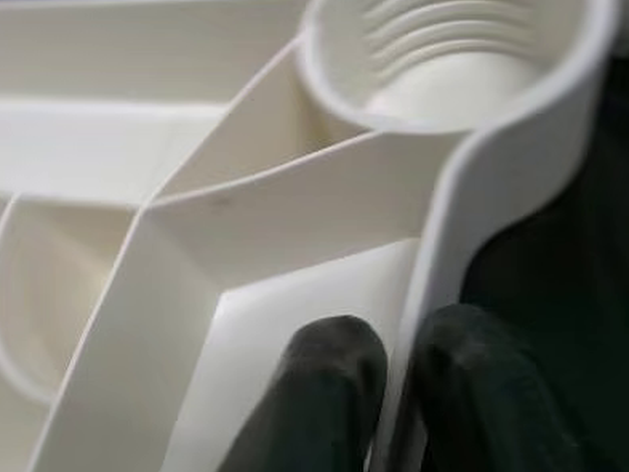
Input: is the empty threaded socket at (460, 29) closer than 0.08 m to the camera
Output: Nope
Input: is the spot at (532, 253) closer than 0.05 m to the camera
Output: Nope
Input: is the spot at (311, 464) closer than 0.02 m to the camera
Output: Nope
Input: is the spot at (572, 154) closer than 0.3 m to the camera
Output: Yep
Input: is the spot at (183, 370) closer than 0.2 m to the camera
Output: Yep
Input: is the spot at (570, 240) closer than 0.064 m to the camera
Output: Nope
